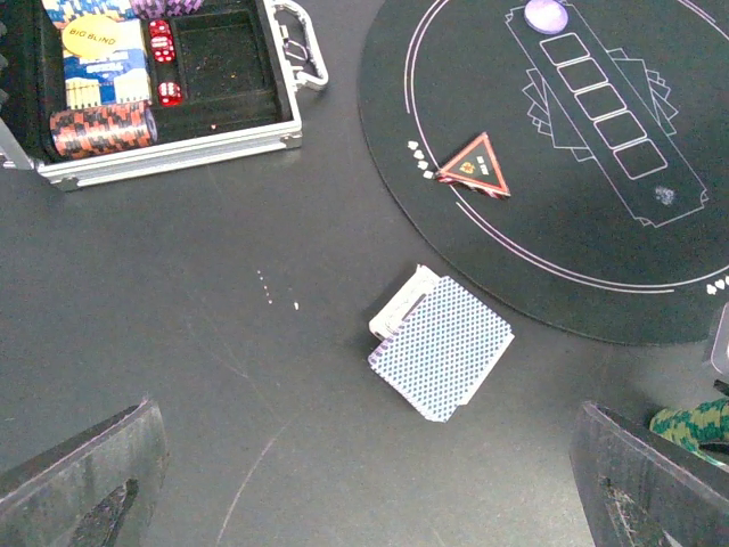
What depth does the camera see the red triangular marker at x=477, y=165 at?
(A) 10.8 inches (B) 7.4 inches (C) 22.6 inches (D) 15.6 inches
D

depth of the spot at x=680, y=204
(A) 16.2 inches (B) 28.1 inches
A

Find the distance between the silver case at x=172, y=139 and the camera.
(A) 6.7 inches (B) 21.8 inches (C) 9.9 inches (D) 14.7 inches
D

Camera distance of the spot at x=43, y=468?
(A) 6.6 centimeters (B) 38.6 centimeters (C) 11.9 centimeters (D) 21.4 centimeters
A

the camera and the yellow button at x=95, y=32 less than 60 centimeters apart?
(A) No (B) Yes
B

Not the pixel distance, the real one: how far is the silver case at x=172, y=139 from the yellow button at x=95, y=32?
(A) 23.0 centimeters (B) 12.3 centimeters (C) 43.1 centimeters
B

